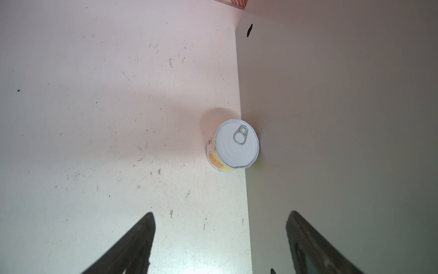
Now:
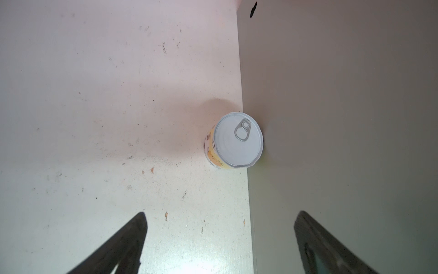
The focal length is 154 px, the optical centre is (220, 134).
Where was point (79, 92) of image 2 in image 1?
[96, 102]
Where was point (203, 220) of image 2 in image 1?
[205, 218]
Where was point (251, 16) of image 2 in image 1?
[248, 35]
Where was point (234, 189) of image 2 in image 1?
[234, 190]
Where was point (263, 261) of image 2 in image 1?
[260, 256]
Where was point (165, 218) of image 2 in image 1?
[171, 216]
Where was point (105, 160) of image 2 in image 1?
[117, 162]
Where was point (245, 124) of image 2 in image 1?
[242, 129]
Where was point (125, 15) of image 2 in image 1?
[136, 35]
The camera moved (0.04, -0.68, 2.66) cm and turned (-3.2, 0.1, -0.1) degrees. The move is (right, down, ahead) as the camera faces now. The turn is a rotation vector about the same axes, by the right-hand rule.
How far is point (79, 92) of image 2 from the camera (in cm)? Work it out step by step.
Same point in image 1: (96, 102)
Lens distortion: small
Without the rotation = (96, 102) rotated by (3.2, -0.1, 0.1) degrees = (94, 93)
Disparity in x = 94 − 79 = 15 px
Pixels from centre = 94 − 220 = -126 px
Depth = (focal length × move right − pixels from centre × move ahead) / disparity = (154 × 0.04 − (-126) × 2.66) / 15 = (6.16 − (-335.16)) / 15 = 341.32 / 15 = 22.8 cm
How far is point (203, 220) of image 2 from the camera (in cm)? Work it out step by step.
Same point in image 1: (205, 218)
Lens distortion: small, but non-square pixels can throw off triangulation
Depth ≈ 23.2 cm
